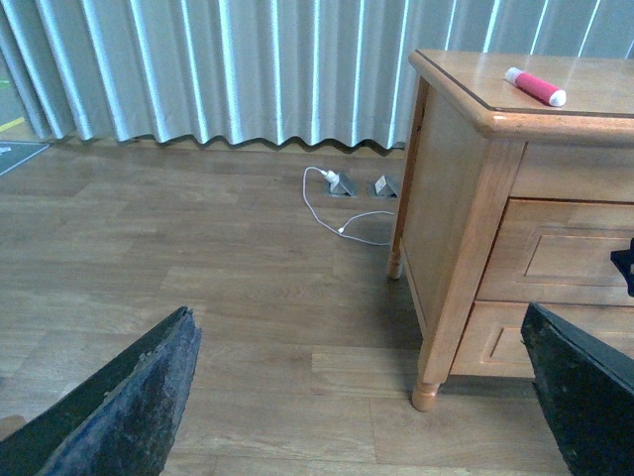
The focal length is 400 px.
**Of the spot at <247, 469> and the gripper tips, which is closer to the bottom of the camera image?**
the spot at <247, 469>

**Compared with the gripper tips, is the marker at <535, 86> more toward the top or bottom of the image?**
top

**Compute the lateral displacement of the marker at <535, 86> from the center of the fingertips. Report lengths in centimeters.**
22.0 right

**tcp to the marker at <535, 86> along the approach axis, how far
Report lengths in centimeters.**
36.0

